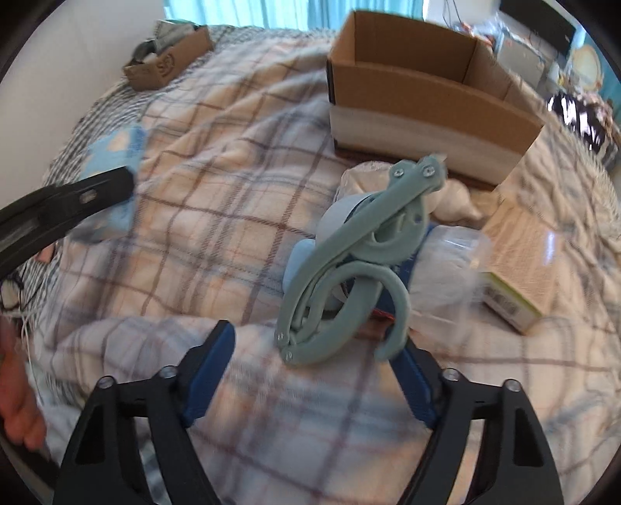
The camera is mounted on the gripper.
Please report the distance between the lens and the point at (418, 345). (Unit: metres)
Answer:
It's about 0.118 metres away.
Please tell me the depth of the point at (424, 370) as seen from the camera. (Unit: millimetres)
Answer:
Roughly 75 millimetres.
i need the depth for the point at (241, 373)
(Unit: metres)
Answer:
0.121 metres.
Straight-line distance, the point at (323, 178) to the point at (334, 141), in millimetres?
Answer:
Just about 41 millimetres.
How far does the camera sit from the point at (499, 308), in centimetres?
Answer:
Looks like 12.0 centimetres.
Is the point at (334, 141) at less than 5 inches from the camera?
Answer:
No.
